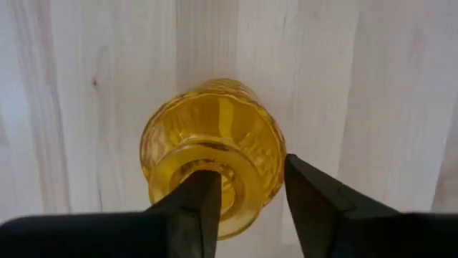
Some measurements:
Should the end effector go left or right so it's aligned with the yellow vase?
[a] left
[b] right
[a] left

